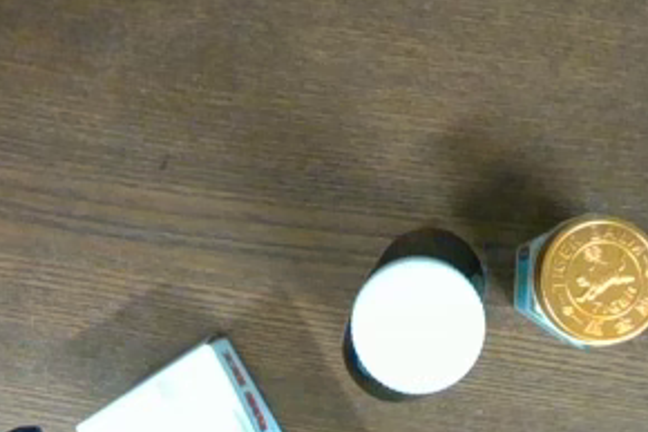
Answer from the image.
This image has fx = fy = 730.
Viewed from the camera, which direction does the white cap at [418, 310] move if it trades places with the gold-lidded jar: left or right?
right
Should a centred tool travel away from or towards the left side of the frame to grab the gold-lidded jar?
away from
